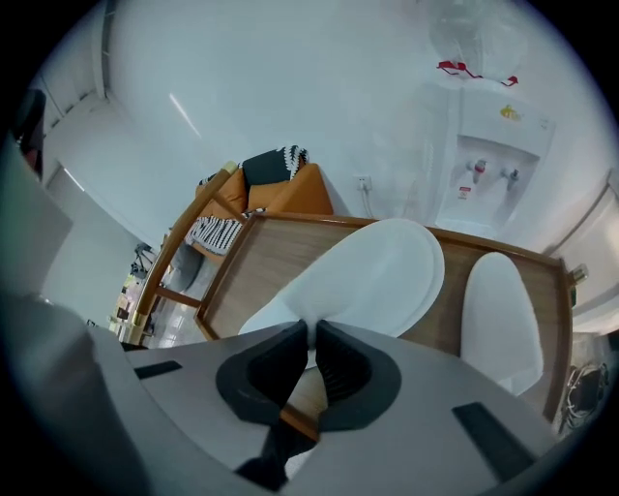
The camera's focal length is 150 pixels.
Measured from the camera, the farther of the spot at pixel [212, 163] and the spot at pixel [215, 307] is the spot at pixel [212, 163].
Measured from the camera, the farther of the spot at pixel [257, 270] and the spot at pixel [329, 170] is the spot at pixel [329, 170].
Measured from the camera, the farther of the spot at pixel [323, 224] and the spot at pixel [221, 128] is the spot at pixel [221, 128].
A string stretched from the spot at pixel [277, 225] to the spot at pixel [323, 224] would measure 0.109 m.
